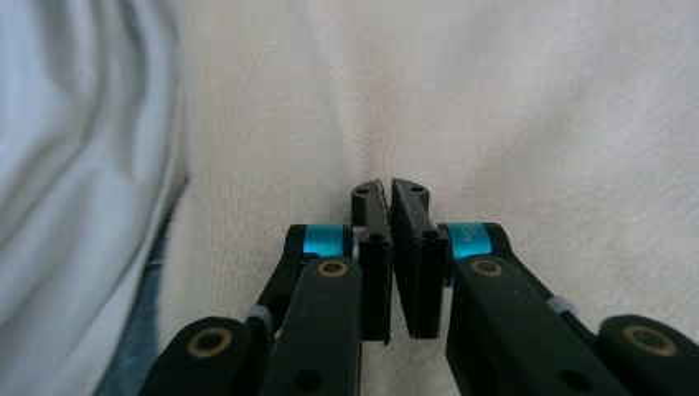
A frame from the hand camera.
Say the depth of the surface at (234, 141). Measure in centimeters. Approximately 15.6 centimeters.
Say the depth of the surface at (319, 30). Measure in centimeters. About 17.7 centimeters.
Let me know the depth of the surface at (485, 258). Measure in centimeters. It's about 7.6 centimeters away.
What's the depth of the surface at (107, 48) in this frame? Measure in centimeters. Estimated at 19.4 centimeters.
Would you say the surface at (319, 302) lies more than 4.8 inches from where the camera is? No.
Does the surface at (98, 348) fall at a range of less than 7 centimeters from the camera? No.
